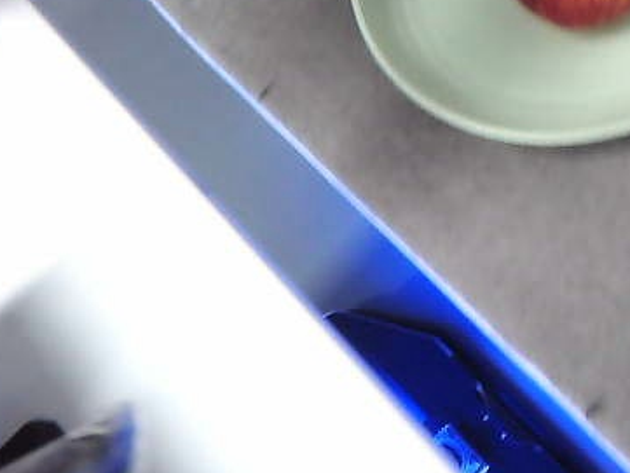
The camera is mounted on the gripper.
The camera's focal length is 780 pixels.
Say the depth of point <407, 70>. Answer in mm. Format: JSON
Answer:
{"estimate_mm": 363}
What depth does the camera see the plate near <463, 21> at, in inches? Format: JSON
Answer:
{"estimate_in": 14.4}
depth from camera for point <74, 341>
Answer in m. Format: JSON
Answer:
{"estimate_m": 0.395}
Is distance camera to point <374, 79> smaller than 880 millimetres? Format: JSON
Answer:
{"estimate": true}
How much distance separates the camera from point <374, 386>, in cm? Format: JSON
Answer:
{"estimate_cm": 33.3}
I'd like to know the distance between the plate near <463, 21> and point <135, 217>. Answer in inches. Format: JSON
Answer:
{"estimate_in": 7.3}
